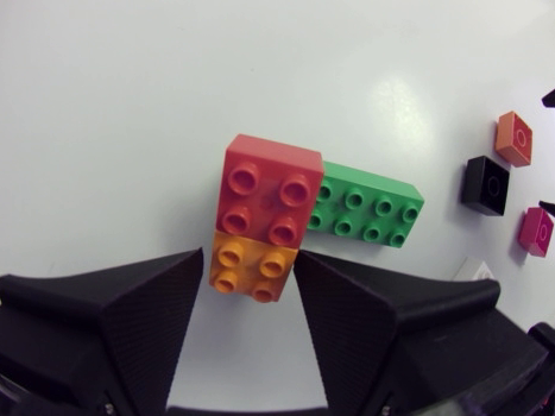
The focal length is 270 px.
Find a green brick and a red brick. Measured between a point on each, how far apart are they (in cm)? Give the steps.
Green brick: at (366, 213), depth ≈ 12.2 cm
Red brick: at (265, 199), depth ≈ 11.0 cm
Offset across the image ≈ 5.1 cm
Depth offset = 12.2 - 11.0 = 1.2 cm
Straight-line distance = √(offset across the image² + depth offset²) = √(5.1² + 1.2²) = 5.2 cm
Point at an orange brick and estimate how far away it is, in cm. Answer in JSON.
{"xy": [253, 266], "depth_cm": 12.4}
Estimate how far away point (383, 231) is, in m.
0.123
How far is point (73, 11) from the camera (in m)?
0.180
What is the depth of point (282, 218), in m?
0.111
